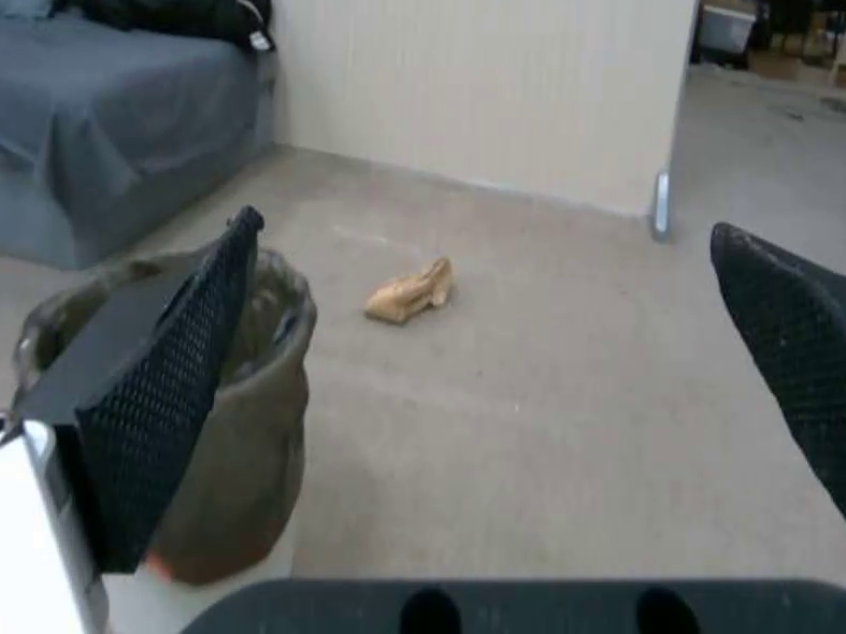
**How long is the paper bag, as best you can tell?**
0.194 m

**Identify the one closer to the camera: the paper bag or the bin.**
The bin

